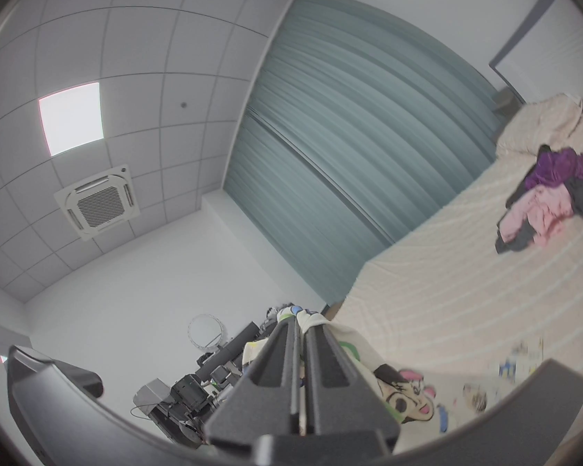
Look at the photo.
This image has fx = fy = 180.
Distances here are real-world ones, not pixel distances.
Q1. I'm wondering how far pixel (214, 145) is from pixel (236, 350). Tell me briefly.
A1. 2.84 metres

Q2. What's the range from the camera to pixel (215, 314)? Tell me briefly.
A2. It's 2.43 metres away.

Q3. From the camera, how far is pixel (213, 318)? Tell me briefly.
A3. That's 2.35 metres.

Q4. Say whether pixel (236, 350) is located less than 5 metres from the camera that shot this. Write 1 for yes and 0 for no.
A4. 1

